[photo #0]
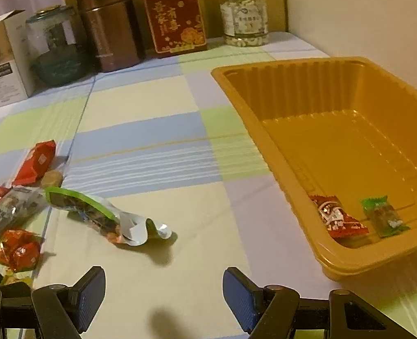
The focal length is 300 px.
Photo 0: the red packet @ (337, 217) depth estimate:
203 mm.
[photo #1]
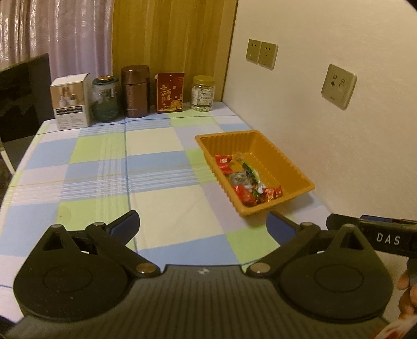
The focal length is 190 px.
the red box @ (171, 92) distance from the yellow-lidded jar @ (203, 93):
131 mm.
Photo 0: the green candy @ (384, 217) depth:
206 mm.
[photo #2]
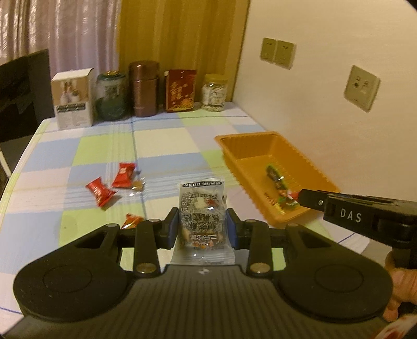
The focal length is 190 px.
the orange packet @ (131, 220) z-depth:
316 mm.
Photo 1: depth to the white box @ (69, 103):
540 mm.
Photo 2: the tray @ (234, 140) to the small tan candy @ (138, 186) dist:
260 mm.
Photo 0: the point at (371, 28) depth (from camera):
397 mm.
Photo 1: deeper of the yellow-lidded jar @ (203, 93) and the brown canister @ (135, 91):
The yellow-lidded jar.
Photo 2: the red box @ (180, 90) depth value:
661 mm.
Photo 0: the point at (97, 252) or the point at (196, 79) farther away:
The point at (196, 79).
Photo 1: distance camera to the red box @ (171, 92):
706 mm.
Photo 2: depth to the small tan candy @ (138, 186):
394 mm.
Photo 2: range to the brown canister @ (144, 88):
604 mm.
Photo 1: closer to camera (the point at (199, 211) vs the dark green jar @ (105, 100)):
The point at (199, 211).
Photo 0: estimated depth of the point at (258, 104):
345 mm.
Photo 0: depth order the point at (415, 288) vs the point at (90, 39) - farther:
The point at (90, 39).
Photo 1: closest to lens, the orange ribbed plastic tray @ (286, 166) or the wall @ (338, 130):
The wall.
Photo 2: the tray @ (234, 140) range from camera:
490 mm.
